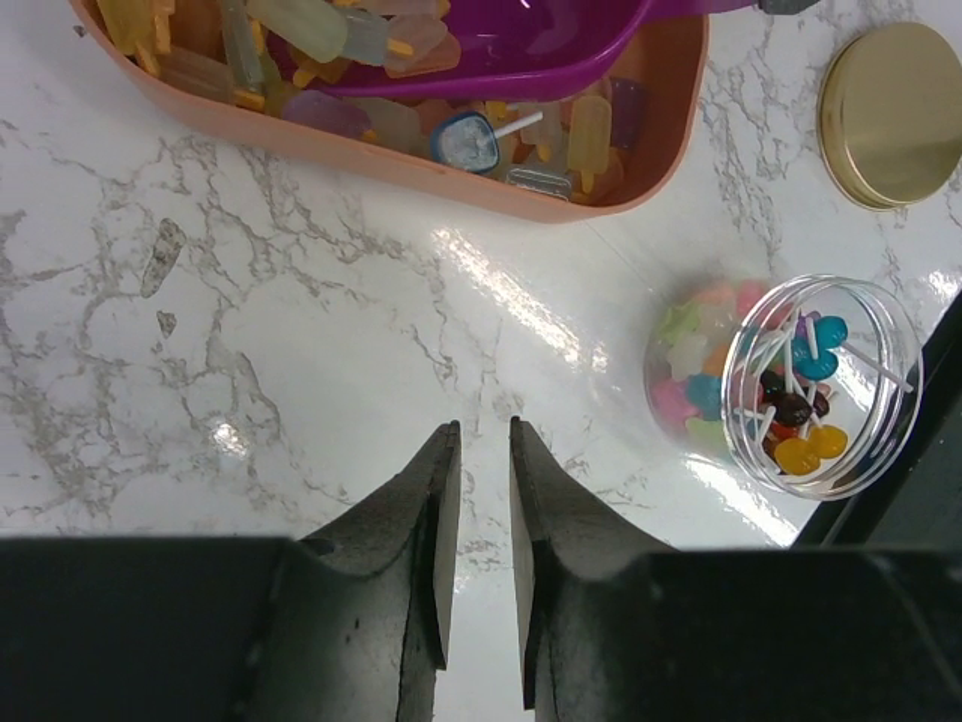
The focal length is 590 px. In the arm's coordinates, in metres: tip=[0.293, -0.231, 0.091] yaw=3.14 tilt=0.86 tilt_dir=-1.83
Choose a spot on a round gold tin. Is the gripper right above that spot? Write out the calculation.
Round gold tin: pixel (890, 104)
Spot straight below the gripper: (426, 399)
Gap right in the picture ≈ 0.218 m
Gap up in the picture ≈ 0.131 m
Picture right, in the arm's axes = (cos(yaw), sin(yaw)) = (cos(3.14), sin(3.14)) = (-1.000, 0.002)
Picture up, in the arm's axes = (-sin(yaw), cos(yaw)) = (-0.002, -1.000)
Move = gap right * picture right + gap up * picture up = 0.218 * (-1.000, 0.002) + 0.131 * (-0.002, -1.000) = (-0.218, -0.131) m
Goal = tip + move = (0.293, -0.231) + (-0.218, -0.131) = (0.075, -0.362) m
Distance to move = sqrt((-0.218)^2 + (-0.131)^2) = 0.254 m
Lined up (within 0.02 m)? 0.254 >= 0.02, so no
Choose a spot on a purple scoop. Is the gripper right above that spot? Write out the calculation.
Purple scoop: pixel (526, 48)
Spot straight below the gripper: (426, 399)
Gap right in the picture ≈ 0.024 m
Gap up in the picture ≈ 0.114 m
Picture right, in the arm's axes = (cos(yaw), sin(yaw)) = (cos(3.14), sin(3.14)) = (-1.000, 0.002)
Picture up, in the arm's axes = (-sin(yaw), cos(yaw)) = (-0.002, -1.000)
Move = gap right * picture right + gap up * picture up = 0.024 * (-1.000, 0.002) + 0.114 * (-0.002, -1.000) = (-0.024, -0.114) m
Goal = tip + move = (0.293, -0.231) + (-0.024, -0.114) = (0.269, -0.345) m
Distance to move = sqrt((-0.024)^2 + (-0.114)^2) = 0.116 m
Lined up (within 0.02 m)? 0.116 >= 0.02, so no
